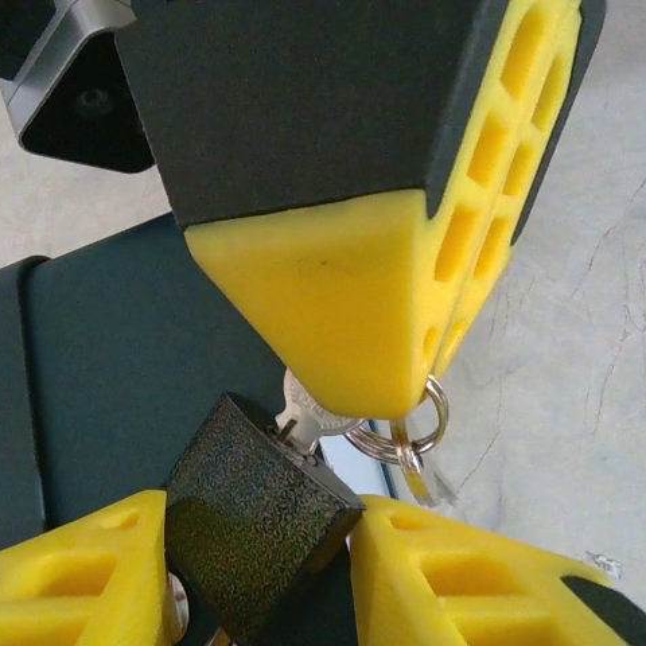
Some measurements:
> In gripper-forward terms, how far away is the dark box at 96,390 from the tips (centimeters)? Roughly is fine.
Approx. 3 cm
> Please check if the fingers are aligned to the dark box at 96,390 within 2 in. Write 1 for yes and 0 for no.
1
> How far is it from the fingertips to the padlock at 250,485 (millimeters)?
Approx. 13 mm
